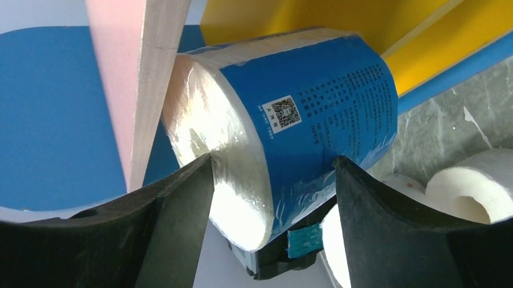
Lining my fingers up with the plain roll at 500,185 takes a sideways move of 21.9 centimeters right.
